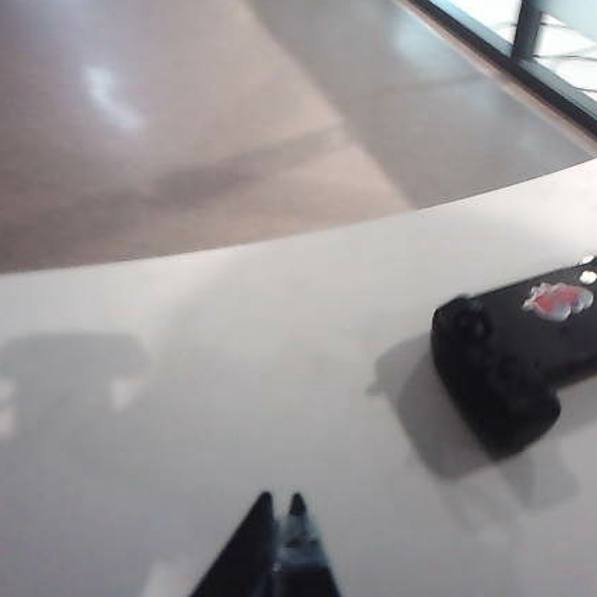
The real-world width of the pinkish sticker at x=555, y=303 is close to 0.041 meters.
